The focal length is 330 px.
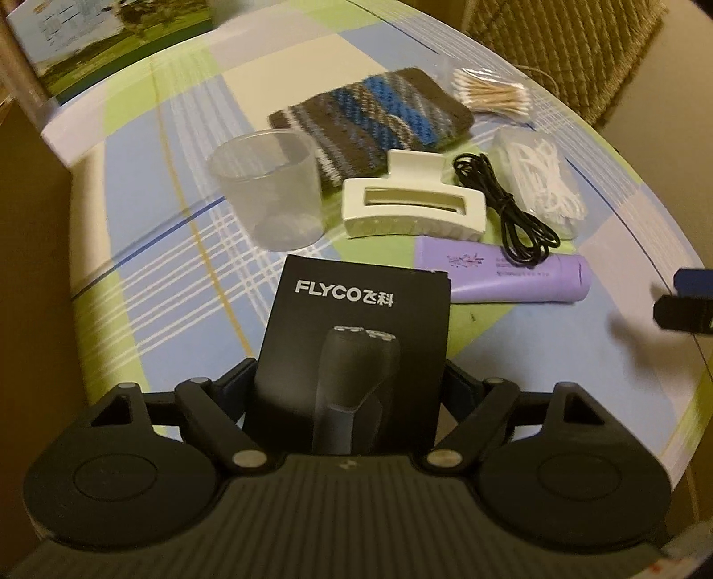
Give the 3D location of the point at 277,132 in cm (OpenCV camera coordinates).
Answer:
(-3.6, -7.7, 15.5)

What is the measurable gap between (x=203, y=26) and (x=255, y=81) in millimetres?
202

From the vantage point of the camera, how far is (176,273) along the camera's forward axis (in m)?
0.200

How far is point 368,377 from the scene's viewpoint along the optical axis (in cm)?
11.9

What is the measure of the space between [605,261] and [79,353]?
15.61 inches

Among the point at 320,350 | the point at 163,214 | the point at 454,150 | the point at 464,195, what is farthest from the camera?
the point at 454,150

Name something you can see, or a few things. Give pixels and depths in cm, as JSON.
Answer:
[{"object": "striped knitted pouch", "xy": [374, 120], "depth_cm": 22.5}, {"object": "checked tablecloth", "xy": [148, 249], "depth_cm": 20.8}, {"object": "black FLYCO shaver box", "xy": [351, 337], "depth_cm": 12.4}, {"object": "purple tube", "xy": [508, 279], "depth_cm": 17.2}]

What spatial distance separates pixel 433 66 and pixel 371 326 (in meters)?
0.302

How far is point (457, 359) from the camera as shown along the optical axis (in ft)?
0.578

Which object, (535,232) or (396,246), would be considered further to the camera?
(396,246)

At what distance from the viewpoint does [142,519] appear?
38 millimetres

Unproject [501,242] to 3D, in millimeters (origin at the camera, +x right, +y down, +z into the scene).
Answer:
(101, -27, 203)

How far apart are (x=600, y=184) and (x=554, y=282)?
0.510 feet

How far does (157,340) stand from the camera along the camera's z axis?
0.182m

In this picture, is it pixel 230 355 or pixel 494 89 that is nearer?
pixel 230 355

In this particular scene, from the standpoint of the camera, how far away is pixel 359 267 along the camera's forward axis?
0.461 ft

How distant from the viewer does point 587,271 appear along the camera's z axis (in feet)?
0.539

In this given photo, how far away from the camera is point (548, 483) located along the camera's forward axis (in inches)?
1.84
